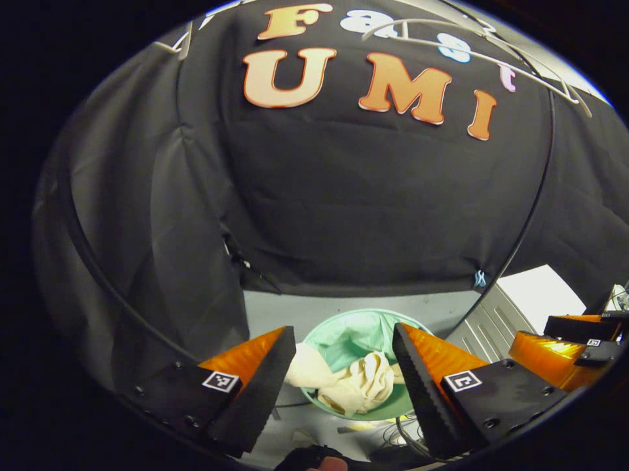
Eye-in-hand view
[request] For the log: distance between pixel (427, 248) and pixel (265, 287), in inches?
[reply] About 34.4 in.
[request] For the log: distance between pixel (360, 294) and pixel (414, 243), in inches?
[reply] About 17.8 in.
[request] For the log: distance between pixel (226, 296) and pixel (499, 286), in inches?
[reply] About 42.1 in.
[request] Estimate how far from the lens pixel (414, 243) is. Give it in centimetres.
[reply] About 85.4 cm.
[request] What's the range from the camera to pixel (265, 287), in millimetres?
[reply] About 1118 mm.
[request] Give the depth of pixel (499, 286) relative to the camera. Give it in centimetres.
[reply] About 47.4 cm.
